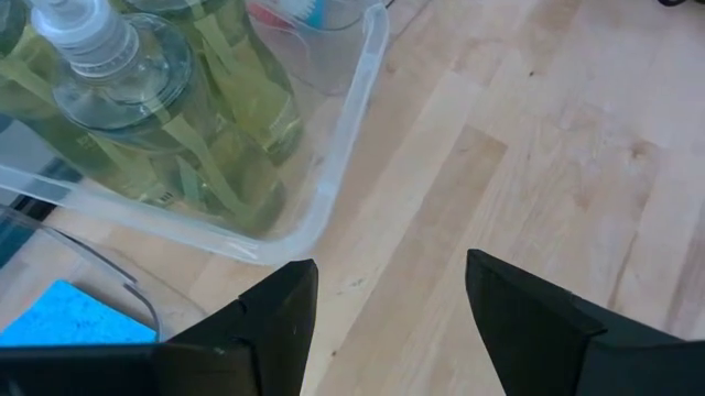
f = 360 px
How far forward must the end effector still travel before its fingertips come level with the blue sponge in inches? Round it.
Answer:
That'd be 6 inches.
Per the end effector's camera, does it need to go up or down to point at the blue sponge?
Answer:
Direction: down.
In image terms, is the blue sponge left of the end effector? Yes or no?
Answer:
Yes.
